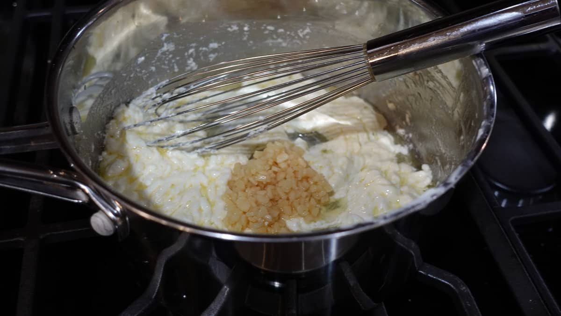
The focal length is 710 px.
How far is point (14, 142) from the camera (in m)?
0.316
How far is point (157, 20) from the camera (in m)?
0.395
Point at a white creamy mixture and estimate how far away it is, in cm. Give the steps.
Location: (207, 175)
Endpoints: (102, 164), (427, 167)
Size in pixels = √((427 − 102)² + (167 − 164)²) = 325 px
Actual size ≈ 17.8 cm
Depth = focal length × actual size ÷ size in pixels = 710 × 17.8 ÷ 325 = 38.9 cm
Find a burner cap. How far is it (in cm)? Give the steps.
Location: (516, 158)
Endpoints: (494, 122), (538, 193)
Size in pixels = √((538 − 494)² + (193 − 122)²) = 84 px
Actual size ≈ 4.6 cm
Depth = focal length × actual size ÷ size in pixels = 710 × 4.6 ÷ 84 = 38.9 cm
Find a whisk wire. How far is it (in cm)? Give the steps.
Location: (253, 95)
Endpoints: (125, 127), (367, 63)
Size in pixels = √((367 − 125)² + (127 − 63)²) = 250 px
Actual size ≈ 13.9 cm
Depth = focal length × actual size ÷ size in pixels = 710 × 13.9 ÷ 250 = 39.5 cm
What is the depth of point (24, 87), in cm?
41.4
